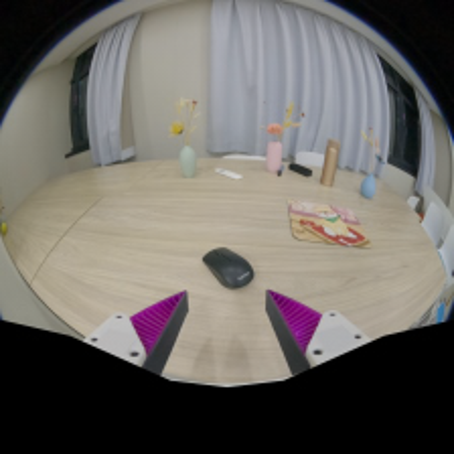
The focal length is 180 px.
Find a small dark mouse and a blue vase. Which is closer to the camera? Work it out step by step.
Small dark mouse: at (230, 268), depth ≈ 30.2 cm
Blue vase: at (367, 187), depth ≈ 59.6 cm
Depths: 30.2 < 59.6
Closer: small dark mouse
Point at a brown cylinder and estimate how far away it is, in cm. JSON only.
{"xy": [331, 155], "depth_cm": 61.1}
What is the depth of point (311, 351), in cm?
6.0
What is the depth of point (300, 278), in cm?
31.6
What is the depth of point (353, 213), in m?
0.514
